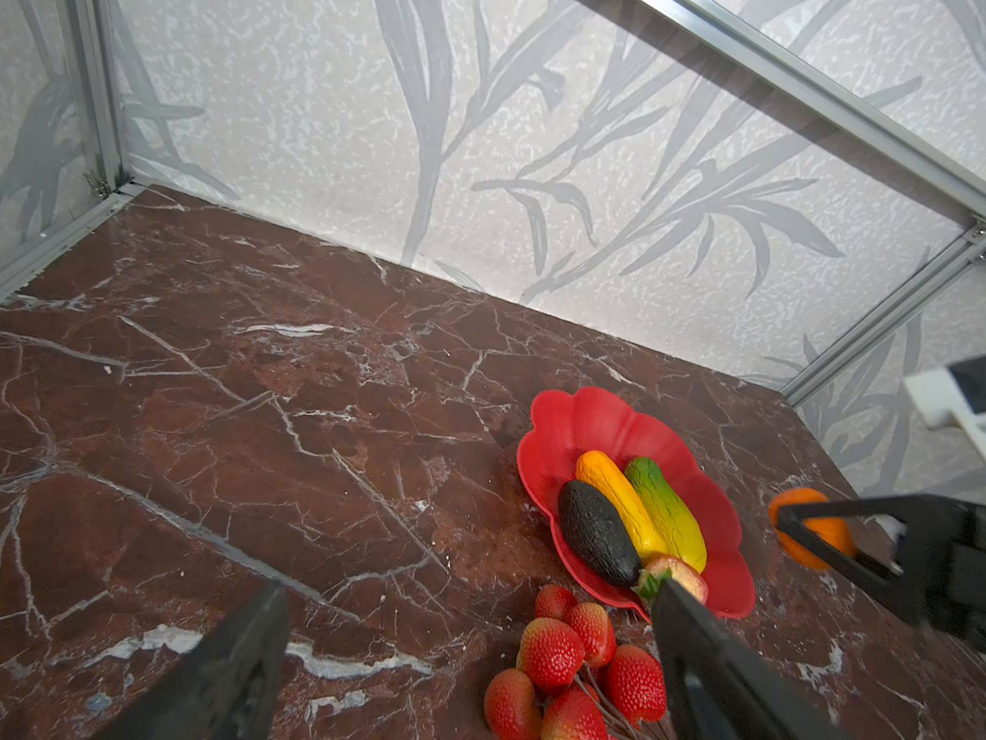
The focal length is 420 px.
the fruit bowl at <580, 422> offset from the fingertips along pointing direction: 13.6 inches
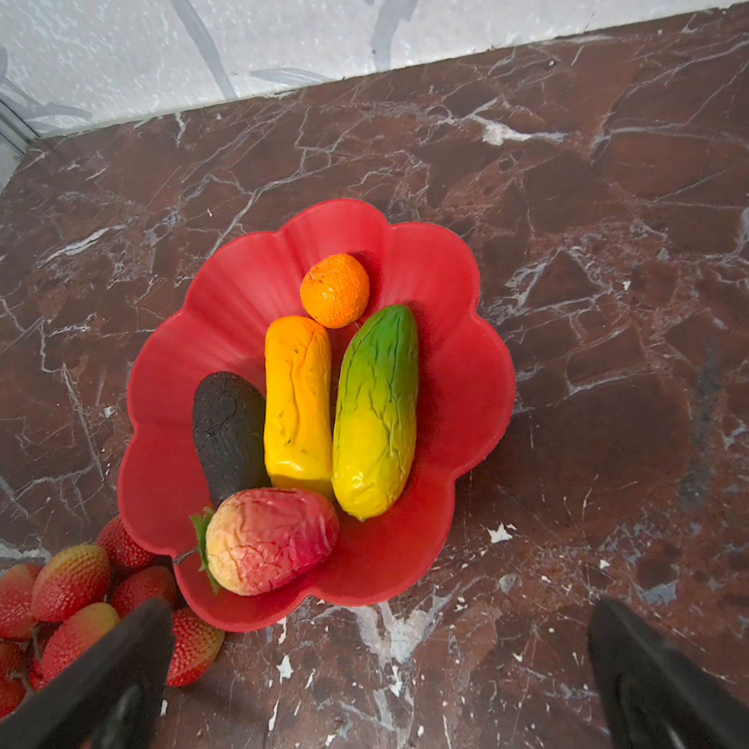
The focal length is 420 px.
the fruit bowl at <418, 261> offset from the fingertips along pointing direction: 8.6 inches
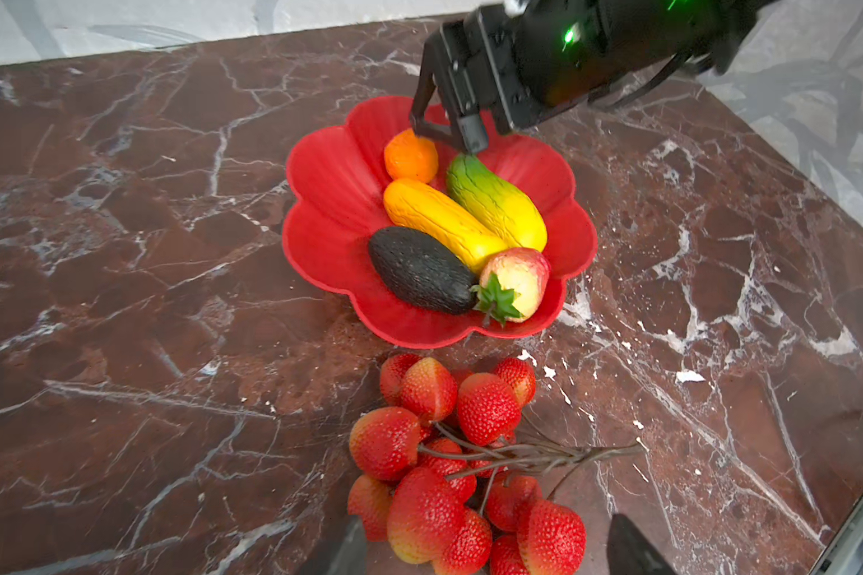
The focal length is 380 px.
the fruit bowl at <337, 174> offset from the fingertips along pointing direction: 11.2 inches
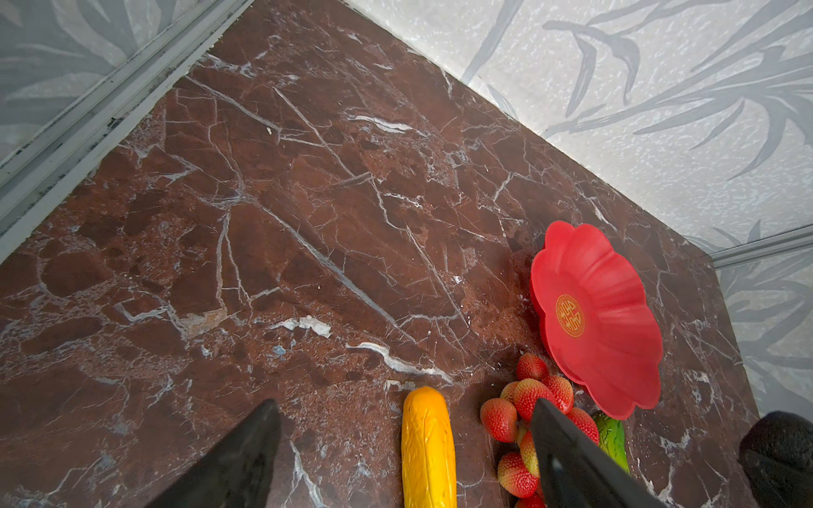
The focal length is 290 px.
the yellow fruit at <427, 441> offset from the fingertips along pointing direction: 3.6 inches
